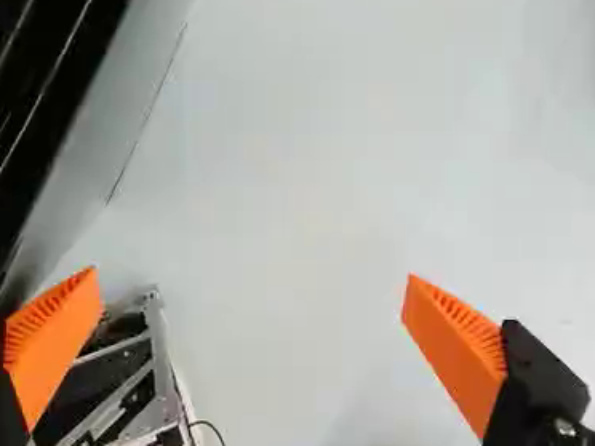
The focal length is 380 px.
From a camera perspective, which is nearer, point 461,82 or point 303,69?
point 303,69

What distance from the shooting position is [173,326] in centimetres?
93.7

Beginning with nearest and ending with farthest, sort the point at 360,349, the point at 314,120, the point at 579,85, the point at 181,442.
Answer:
the point at 181,442 → the point at 314,120 → the point at 360,349 → the point at 579,85

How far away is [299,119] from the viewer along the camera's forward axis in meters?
0.997

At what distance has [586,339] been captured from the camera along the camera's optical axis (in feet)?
5.121

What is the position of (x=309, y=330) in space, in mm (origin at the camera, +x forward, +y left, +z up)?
(1088, -28, -293)

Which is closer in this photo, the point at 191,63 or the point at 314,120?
the point at 191,63

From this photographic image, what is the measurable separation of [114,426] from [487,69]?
1.309 metres

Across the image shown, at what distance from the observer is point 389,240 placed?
1.157m

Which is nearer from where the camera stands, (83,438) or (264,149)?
(83,438)

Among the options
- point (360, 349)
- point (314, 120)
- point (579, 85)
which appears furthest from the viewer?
point (579, 85)

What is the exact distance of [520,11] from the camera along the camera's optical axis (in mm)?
1230

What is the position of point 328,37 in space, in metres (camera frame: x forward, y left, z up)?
(0.996, -0.081, 0.490)

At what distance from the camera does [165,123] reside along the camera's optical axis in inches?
33.90

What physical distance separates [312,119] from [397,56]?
0.316 metres

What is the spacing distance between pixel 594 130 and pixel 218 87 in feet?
4.361

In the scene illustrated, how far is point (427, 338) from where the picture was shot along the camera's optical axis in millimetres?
171

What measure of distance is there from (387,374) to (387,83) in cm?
85.3

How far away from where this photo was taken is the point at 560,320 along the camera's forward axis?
4.884 ft

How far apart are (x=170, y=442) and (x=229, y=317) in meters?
0.599

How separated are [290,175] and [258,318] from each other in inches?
15.27

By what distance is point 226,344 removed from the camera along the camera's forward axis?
0.997 meters

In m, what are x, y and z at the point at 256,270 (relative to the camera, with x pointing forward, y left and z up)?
(1.004, 0.109, -0.124)
